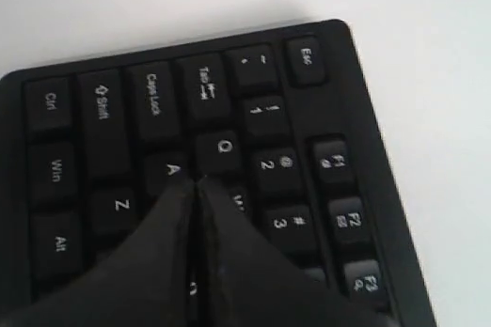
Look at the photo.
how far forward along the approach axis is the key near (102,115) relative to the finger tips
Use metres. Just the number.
0.053
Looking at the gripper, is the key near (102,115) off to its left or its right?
left
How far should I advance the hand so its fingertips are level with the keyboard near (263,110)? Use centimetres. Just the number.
5.1
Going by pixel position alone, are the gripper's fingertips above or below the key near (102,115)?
below
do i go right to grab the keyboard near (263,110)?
yep
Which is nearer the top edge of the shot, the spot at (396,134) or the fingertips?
the spot at (396,134)
